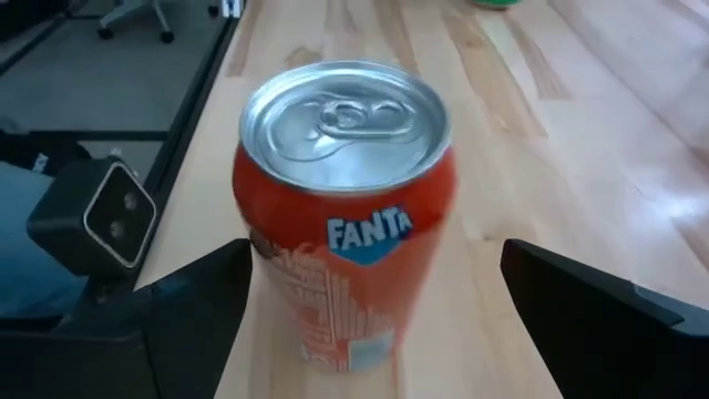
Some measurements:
Along the optical axis, what's the offset from the surface at (665,63) to the surface at (135,83)? Tell me briefly.
152.2 centimeters.
How much more distant than the surface at (311,103) is the surface at (442,317)? Tell me briefly.
Around 8.5 centimeters, I think.
Tell me how far it is between the surface at (311,103) and the surface at (442,317). Tell me briefly.
~13.5 centimeters
